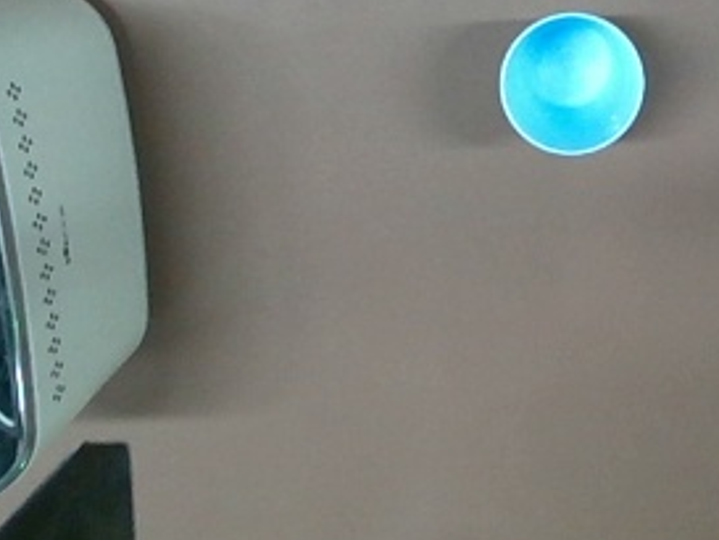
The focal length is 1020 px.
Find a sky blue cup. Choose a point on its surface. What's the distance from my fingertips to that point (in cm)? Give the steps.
Where the fingertips would meet: pixel (434, 508), depth ≈ 16.4 cm
Sky blue cup: pixel (575, 82), depth ≈ 62.5 cm
Ahead = object depth - fingertip depth = 62.5 - 16.4 = 46.1 cm
Right of the fingertips ≈ 5.8 cm
Down from the fingertips ≈ -8.6 cm
Total distance = √(ahead² + right² + down²) = √(46.1² + 5.8² + (-8.6)²) = 47.3 cm
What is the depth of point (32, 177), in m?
0.506
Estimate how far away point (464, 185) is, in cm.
64.7
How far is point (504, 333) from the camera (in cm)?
66.5
